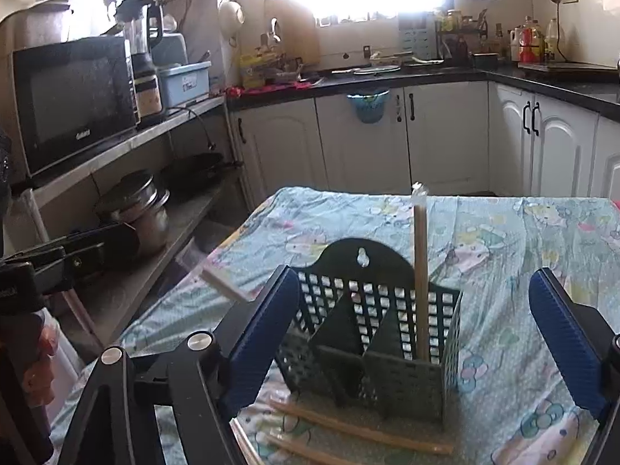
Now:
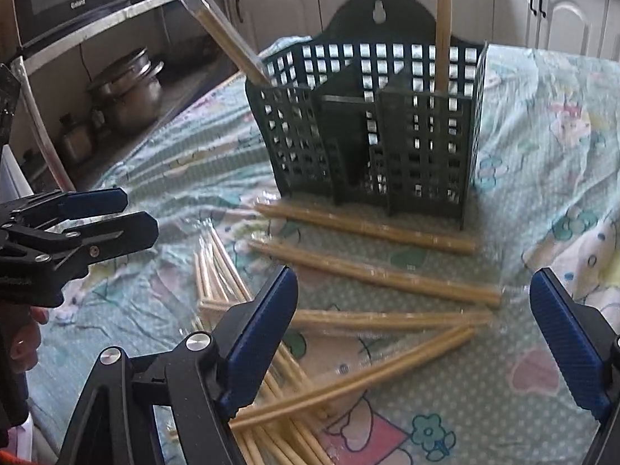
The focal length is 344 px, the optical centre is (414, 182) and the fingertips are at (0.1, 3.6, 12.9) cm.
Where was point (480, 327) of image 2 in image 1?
out of view
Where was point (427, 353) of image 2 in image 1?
out of view
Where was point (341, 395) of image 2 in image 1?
out of view
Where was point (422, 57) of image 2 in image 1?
[404, 298]
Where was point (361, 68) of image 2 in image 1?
[352, 301]
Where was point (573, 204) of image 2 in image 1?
[544, 399]
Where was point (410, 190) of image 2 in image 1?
[399, 406]
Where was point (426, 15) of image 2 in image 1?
[404, 264]
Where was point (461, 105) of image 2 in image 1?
[434, 368]
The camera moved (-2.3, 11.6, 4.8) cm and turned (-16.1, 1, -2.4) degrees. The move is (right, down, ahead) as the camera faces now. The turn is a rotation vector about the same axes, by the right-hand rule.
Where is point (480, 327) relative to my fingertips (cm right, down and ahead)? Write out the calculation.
Same point in image 1: out of view, so can't triangulate
Depth ≈ 19.5 cm
Right of the camera ≈ 4.1 cm
Down from the camera ≈ 8.9 cm
Offset = (right, down, depth) - fingertips = (4.1, 8.9, 19.5) - (0.1, 3.6, 12.9) = (4.0, 5.3, 6.6) cm
Would closing now pinch that exact spot? no
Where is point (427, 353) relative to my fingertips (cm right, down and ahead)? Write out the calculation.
Same point in image 1: out of view, so can't triangulate
Depth ≈ 17.7 cm
Right of the camera ≈ 0.8 cm
Down from the camera ≈ 9.6 cm
Offset = (right, down, depth) - fingertips = (0.8, 9.6, 17.7) - (0.1, 3.6, 12.9) = (0.7, 6.0, 4.8) cm
Would closing now pinch that exact spot? no
